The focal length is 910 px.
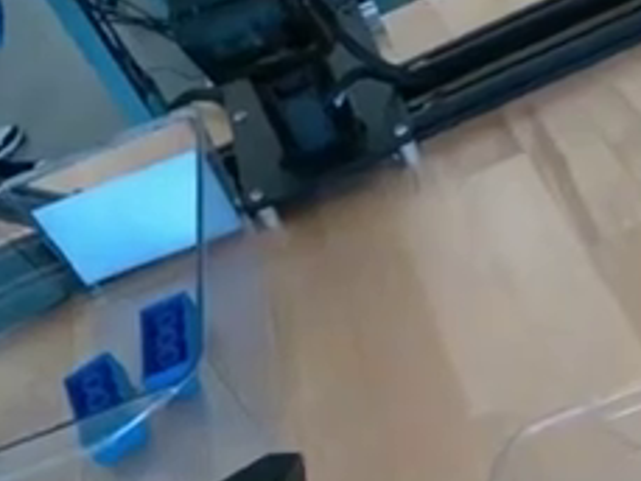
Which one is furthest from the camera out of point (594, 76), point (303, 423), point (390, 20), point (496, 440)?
point (390, 20)

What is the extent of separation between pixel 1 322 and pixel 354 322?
27.9 centimetres

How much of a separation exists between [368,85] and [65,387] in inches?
11.10

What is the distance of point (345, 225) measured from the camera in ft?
1.997

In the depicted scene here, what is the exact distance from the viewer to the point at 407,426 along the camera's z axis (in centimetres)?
46.6

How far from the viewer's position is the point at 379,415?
0.481 m

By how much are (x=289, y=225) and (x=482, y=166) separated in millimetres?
138

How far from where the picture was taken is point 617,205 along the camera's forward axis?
0.517 m

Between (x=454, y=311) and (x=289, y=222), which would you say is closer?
(x=454, y=311)

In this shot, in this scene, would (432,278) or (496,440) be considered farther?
(432,278)

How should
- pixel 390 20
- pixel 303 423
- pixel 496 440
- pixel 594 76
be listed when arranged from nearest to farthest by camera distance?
pixel 496 440 → pixel 303 423 → pixel 594 76 → pixel 390 20

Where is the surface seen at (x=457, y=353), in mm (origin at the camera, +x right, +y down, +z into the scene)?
(76, 62, 489)

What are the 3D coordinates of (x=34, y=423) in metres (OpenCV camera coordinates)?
(-0.177, 0.117, 0.596)

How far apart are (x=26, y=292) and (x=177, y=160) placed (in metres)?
0.160

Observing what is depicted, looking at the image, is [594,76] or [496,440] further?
[594,76]

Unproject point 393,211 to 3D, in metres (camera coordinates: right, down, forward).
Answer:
(0.049, -0.019, 0.598)

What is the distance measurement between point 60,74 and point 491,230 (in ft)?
8.027

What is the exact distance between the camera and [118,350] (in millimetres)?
611

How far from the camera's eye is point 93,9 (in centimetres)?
200.1

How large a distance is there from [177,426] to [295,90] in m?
0.230

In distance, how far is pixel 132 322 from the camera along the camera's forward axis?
2.055 ft

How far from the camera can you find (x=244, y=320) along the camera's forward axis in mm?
581

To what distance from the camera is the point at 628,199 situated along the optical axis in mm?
517
